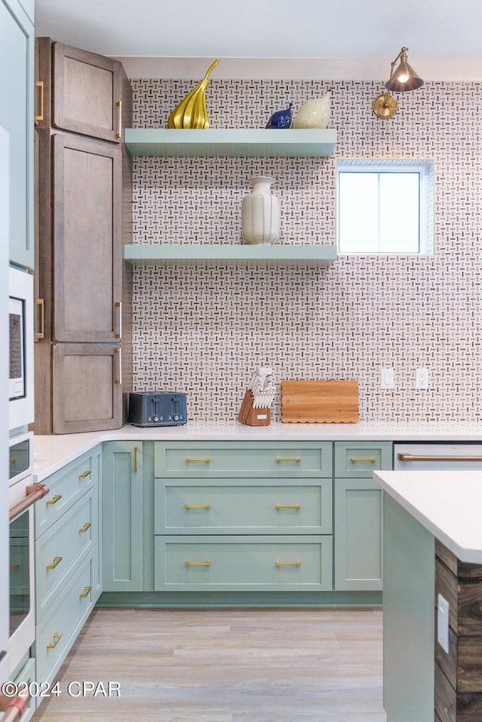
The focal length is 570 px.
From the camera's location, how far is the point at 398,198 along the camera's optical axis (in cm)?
339

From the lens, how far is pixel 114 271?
287cm

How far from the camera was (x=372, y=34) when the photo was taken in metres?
2.83

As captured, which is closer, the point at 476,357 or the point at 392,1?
the point at 392,1

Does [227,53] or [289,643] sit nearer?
[289,643]

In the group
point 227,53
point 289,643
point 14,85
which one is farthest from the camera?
point 227,53

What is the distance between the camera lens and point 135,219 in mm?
3240

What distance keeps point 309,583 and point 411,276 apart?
5.83ft

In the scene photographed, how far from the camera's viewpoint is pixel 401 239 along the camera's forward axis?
11.1 feet

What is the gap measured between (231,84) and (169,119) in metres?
0.47

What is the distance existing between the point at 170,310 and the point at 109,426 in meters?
0.77

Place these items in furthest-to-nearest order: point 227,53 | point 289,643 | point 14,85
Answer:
point 227,53, point 289,643, point 14,85

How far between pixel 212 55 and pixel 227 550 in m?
2.56

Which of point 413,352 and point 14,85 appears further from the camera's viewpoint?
point 413,352

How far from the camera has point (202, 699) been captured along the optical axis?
2047 mm

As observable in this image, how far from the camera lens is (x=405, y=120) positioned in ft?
10.7

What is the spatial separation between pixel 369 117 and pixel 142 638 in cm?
296

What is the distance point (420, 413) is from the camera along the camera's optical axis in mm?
3270

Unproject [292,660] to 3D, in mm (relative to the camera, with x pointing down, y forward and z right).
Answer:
(1214, 2301, 209)

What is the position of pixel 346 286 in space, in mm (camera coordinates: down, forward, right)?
(-432, 3279, 610)

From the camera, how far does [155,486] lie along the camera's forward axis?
2.71 meters

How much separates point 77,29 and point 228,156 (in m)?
0.97

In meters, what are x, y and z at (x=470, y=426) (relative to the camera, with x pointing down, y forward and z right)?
(0.35, 3.08, 1.24)
